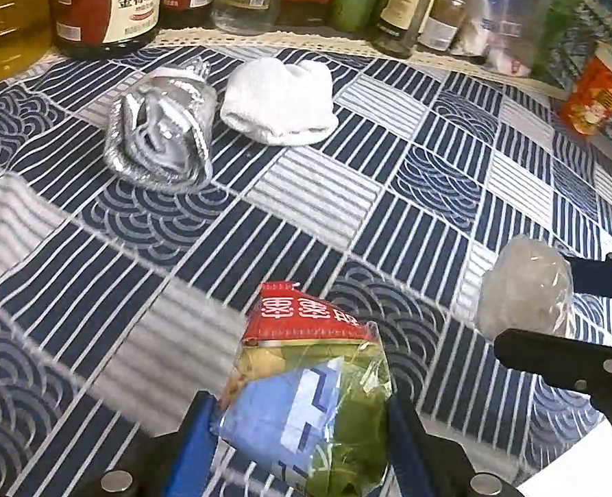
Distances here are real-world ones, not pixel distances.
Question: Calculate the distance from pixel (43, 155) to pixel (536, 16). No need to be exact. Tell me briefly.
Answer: Straight line: 626 mm.

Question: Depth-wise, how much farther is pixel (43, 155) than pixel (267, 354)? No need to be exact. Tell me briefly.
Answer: 130 mm farther.

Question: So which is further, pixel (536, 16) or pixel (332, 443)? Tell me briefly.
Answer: Pixel (536, 16) is further away.

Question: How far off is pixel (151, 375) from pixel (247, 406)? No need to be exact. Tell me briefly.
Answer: Just about 104 mm.

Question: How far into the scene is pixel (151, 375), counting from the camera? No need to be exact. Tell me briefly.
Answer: 187 mm or so.

